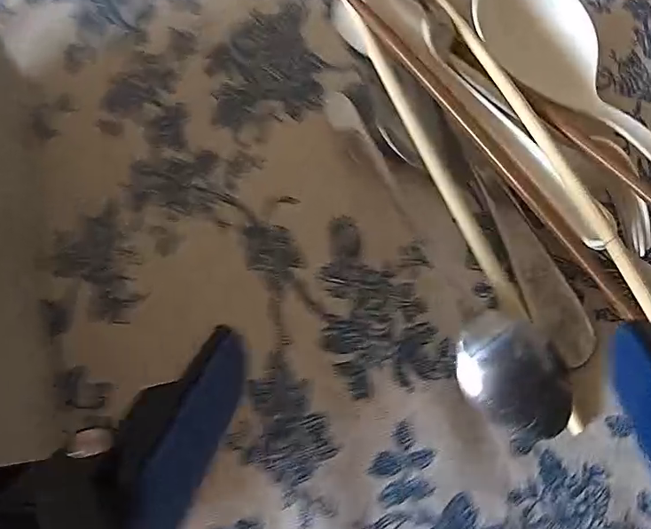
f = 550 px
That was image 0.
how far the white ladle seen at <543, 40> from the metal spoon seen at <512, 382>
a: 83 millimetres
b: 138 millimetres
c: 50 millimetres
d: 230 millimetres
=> b
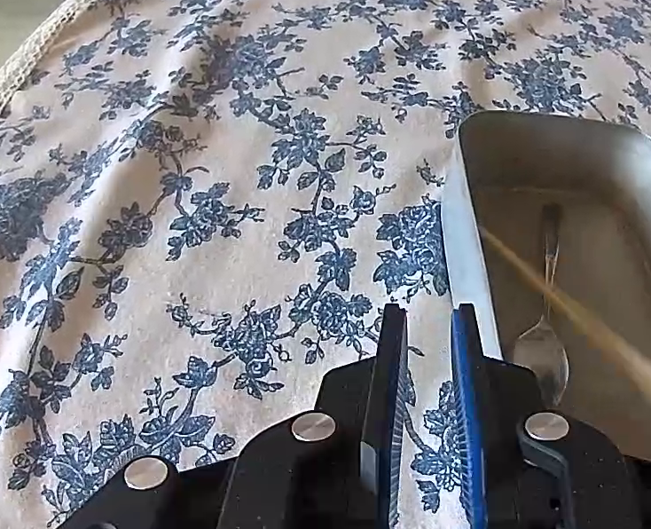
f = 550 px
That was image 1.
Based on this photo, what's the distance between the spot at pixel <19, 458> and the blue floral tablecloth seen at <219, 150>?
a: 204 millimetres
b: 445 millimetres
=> a
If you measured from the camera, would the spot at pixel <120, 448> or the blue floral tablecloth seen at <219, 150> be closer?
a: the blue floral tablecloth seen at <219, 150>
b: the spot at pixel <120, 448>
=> b
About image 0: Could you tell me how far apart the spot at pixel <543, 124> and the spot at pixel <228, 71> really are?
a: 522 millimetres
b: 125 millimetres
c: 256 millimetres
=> b
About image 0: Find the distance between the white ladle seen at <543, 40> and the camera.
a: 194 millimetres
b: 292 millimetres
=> a
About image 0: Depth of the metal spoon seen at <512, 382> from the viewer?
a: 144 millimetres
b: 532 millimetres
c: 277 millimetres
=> a
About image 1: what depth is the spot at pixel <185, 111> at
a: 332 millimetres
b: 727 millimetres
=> a
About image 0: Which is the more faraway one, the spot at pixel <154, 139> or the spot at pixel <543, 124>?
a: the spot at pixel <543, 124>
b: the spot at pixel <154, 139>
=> b
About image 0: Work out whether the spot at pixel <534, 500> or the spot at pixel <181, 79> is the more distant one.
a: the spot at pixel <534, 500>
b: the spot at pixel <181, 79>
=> b
